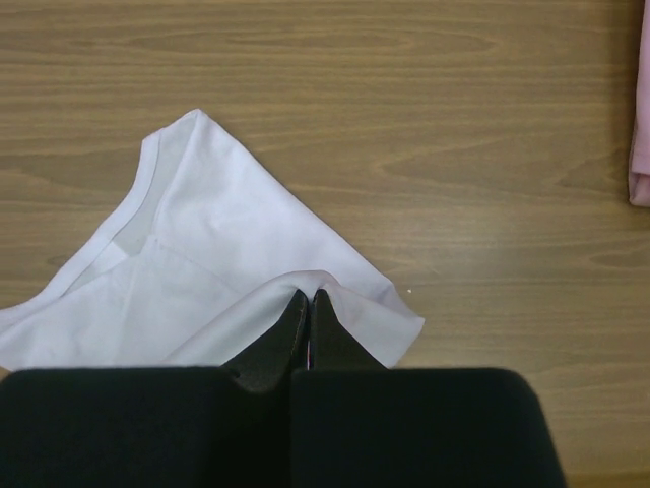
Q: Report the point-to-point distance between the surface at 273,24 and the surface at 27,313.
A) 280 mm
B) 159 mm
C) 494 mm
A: A
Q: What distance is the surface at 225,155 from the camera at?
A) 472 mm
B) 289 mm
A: B
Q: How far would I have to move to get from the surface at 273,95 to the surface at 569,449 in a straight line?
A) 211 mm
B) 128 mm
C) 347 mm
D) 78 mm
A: C
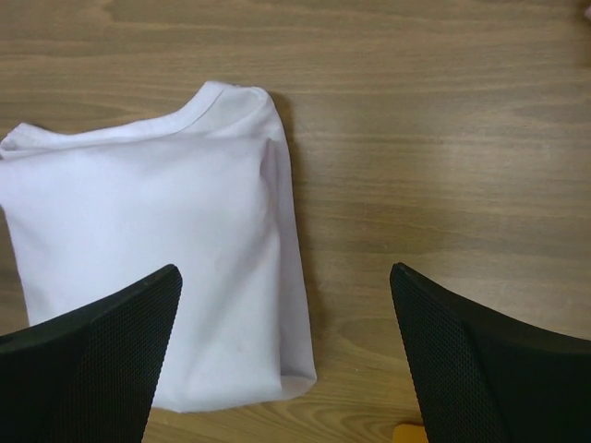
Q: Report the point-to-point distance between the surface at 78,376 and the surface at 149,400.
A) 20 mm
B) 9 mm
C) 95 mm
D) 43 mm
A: D
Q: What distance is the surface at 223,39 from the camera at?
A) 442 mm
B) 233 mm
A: B
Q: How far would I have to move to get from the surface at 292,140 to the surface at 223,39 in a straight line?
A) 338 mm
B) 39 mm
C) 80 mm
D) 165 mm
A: C
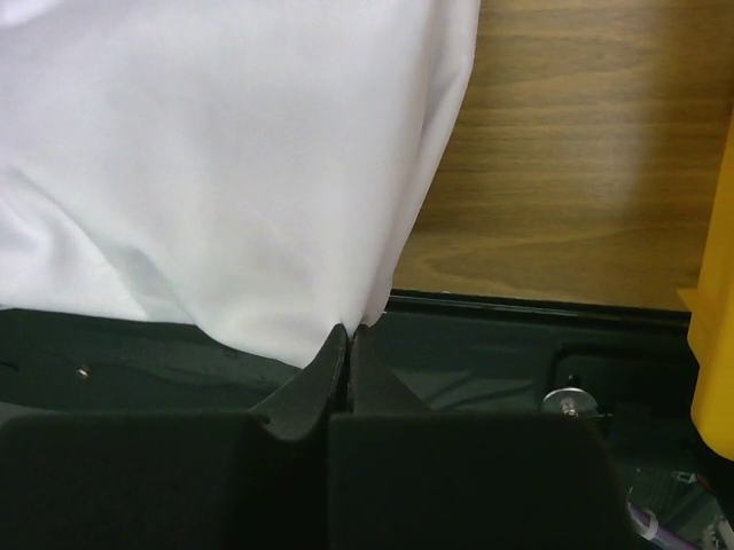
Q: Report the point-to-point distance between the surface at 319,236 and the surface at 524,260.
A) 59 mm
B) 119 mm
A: B
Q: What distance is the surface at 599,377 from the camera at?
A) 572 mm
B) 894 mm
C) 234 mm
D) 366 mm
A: C
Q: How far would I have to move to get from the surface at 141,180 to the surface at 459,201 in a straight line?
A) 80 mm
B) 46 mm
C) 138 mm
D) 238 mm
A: C
